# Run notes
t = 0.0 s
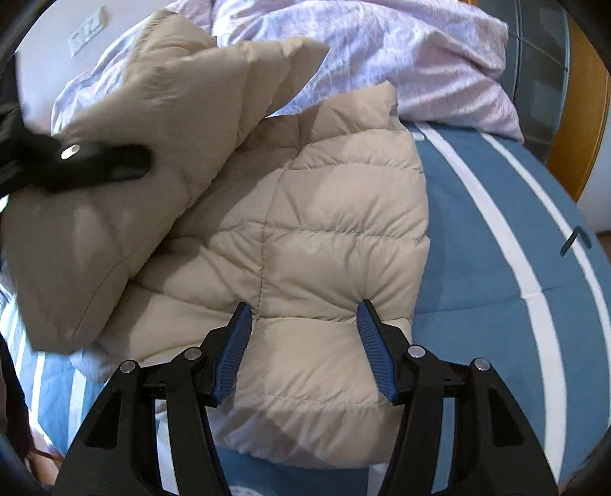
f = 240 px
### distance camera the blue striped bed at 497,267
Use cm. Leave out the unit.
13.9

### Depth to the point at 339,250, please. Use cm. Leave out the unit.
11.0

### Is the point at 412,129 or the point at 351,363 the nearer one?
point at 351,363

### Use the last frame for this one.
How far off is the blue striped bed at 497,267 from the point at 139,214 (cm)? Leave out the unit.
23.0

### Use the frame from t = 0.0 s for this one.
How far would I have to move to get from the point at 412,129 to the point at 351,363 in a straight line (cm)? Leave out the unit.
34.5

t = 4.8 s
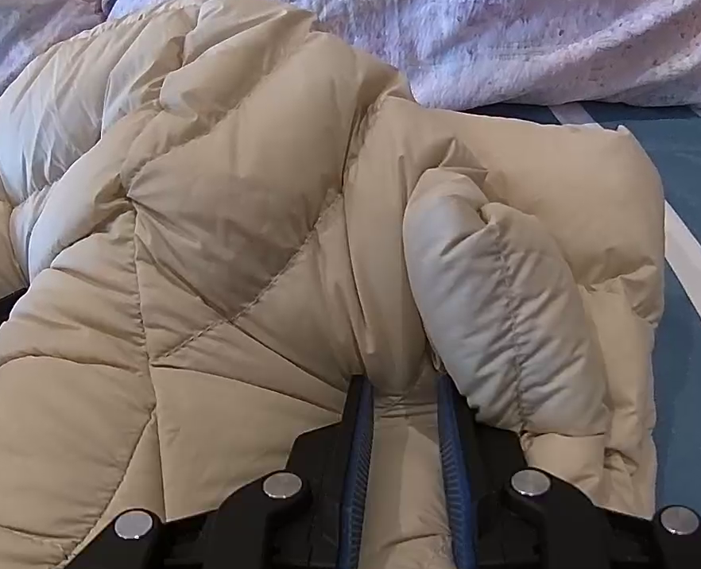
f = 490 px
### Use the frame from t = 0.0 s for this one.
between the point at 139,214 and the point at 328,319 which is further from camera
point at 328,319

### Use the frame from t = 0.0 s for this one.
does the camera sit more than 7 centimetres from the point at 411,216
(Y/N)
Y

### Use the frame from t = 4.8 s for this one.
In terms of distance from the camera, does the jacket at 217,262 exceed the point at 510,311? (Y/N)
Y

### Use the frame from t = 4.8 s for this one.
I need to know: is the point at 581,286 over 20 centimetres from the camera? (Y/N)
N

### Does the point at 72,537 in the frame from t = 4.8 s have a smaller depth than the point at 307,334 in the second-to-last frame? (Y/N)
Y

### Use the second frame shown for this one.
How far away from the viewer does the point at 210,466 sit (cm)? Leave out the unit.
9.7

